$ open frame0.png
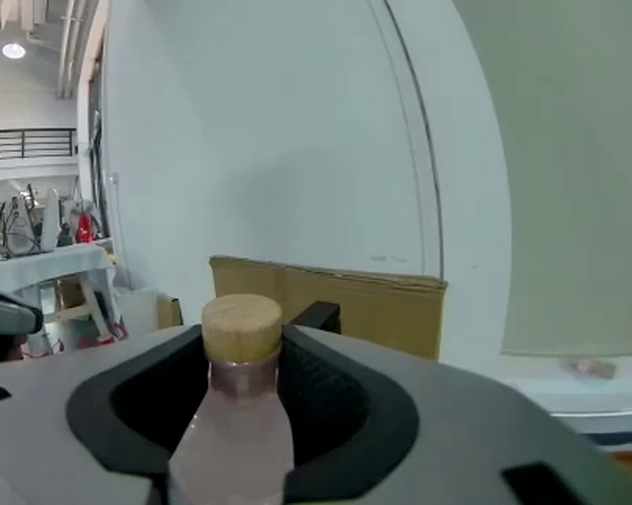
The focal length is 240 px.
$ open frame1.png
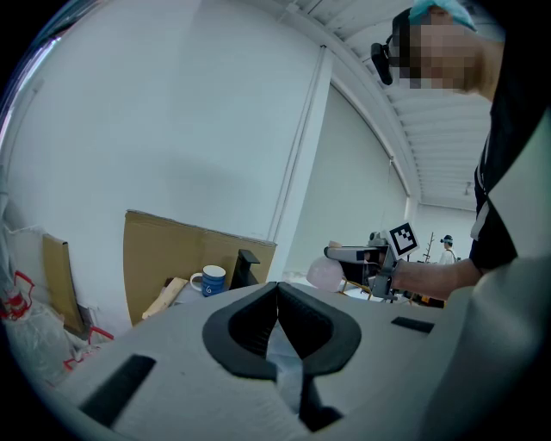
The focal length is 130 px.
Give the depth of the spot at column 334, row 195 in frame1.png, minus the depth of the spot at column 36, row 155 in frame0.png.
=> -1958 mm
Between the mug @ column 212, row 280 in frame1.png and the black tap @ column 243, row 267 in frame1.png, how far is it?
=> About 106 mm
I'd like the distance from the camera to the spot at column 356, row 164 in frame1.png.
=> About 1167 mm
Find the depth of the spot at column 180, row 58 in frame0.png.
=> About 595 mm
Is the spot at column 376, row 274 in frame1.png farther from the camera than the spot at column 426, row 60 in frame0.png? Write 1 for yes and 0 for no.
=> 0
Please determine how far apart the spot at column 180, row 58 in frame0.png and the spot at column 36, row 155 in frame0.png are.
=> About 7148 mm
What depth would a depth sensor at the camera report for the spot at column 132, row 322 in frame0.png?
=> About 955 mm
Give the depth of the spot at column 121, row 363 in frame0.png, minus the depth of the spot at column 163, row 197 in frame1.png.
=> -318 mm
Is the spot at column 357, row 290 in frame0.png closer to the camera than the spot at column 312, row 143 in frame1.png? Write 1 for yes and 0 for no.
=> 1
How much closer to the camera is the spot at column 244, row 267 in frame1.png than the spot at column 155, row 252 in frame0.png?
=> 595 mm
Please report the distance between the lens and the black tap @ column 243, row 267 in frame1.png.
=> About 408 mm
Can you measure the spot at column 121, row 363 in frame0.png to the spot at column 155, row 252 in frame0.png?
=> About 1198 mm
